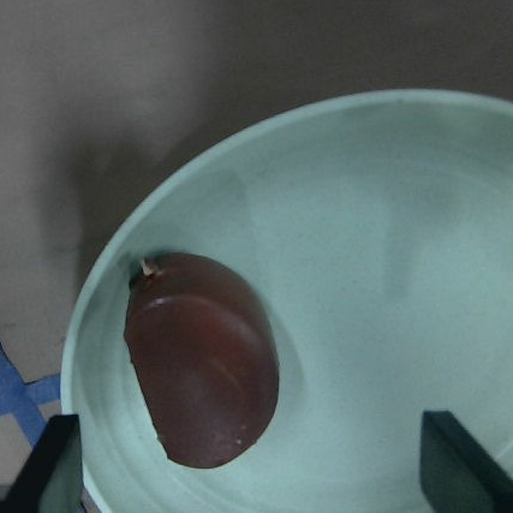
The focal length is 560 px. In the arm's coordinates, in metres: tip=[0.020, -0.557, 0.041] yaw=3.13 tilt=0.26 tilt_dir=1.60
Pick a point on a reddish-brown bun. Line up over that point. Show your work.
Reddish-brown bun: pixel (202, 375)
Where the gripper would land: (246, 424)
Offset right in the picture ≈ -0.012 m
Offset up in the picture ≈ 0.018 m
Picture right, in the arm's axes = (cos(yaw), sin(yaw)) = (cos(3.13), sin(3.13)) = (-1.000, 0.012)
Picture up, in the arm's axes = (-sin(yaw), cos(yaw)) = (-0.012, -1.000)
Move = offset right · picture right + offset up · picture up = -0.012 · (-1.000, 0.012) + 0.018 · (-0.012, -1.000) = (0.012, -0.018) m
Goal = tip + move = (0.020, -0.557) + (0.012, -0.018) = (0.032, -0.575) m
Length of the move = √(0.012² + (-0.018)²) = 0.022 m
Lined up to begin with (within 0.02 m)? 0.022 ≥ 0.02, so no
